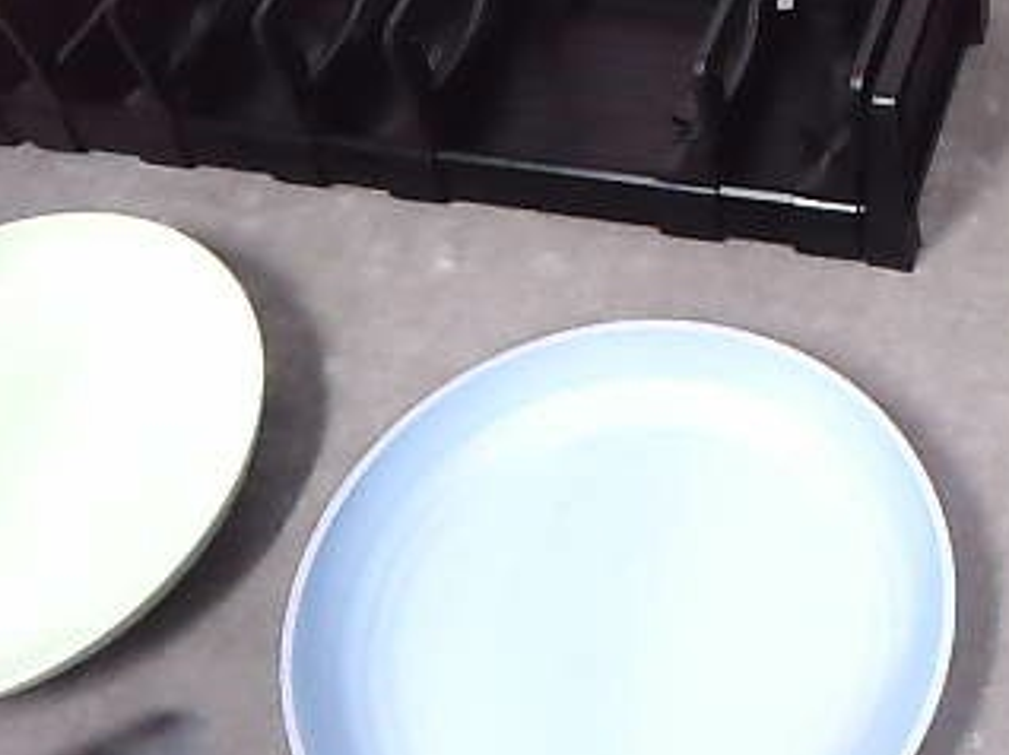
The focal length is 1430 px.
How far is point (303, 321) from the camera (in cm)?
53.1
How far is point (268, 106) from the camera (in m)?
0.57
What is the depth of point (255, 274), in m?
0.55
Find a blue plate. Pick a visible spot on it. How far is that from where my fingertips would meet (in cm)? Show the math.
Where the fingertips would meet: at (671, 746), depth ≈ 13.4 cm
Blue plate: at (620, 629), depth ≈ 44.2 cm
Forward = object depth − fingertip depth = 44.2 − 13.4 = 30.8 cm
Right of the fingertips ≈ -1.6 cm
Down from the fingertips ≈ 2.3 cm
Distance = √(forward² + right² + down²) = √(30.8² + (-1.6)² + 2.3²) = 30.9 cm
